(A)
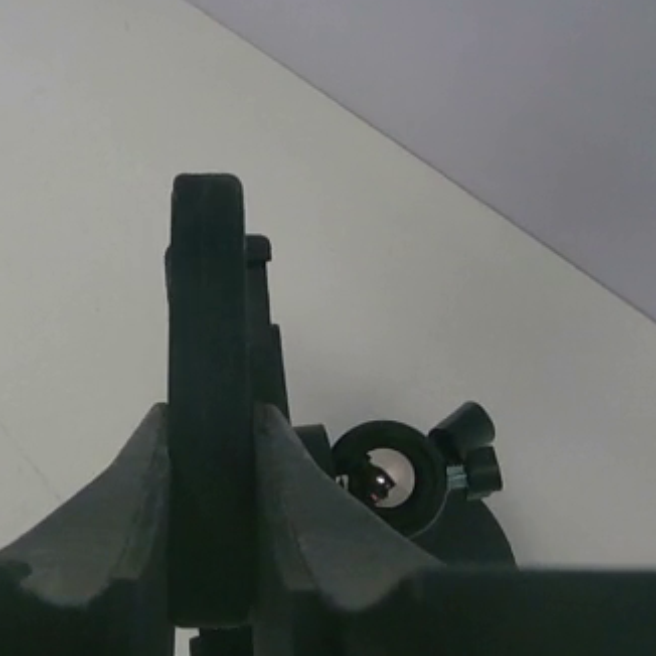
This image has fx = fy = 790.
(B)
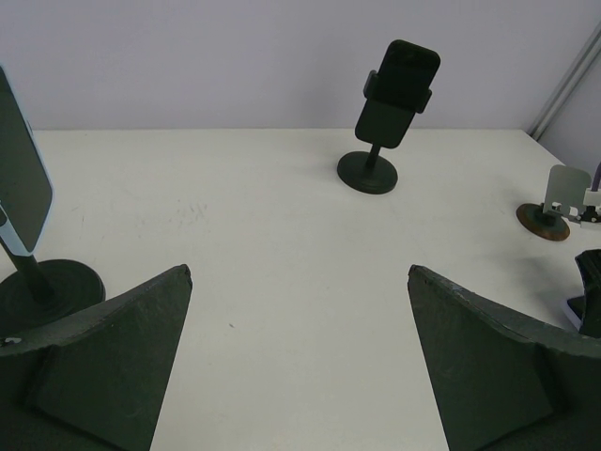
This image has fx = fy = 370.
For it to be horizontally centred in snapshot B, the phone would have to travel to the left.
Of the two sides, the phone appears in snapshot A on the left.
